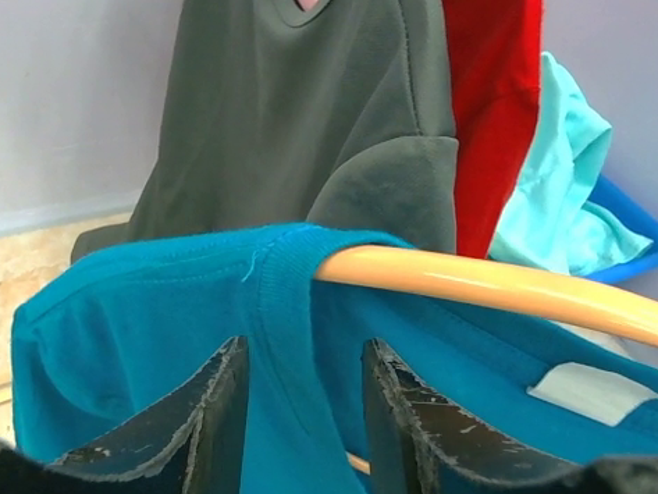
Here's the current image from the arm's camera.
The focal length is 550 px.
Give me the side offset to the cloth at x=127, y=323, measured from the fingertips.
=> Something like 58 mm left.
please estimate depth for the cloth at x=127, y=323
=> Roughly 176 mm from the viewpoint.
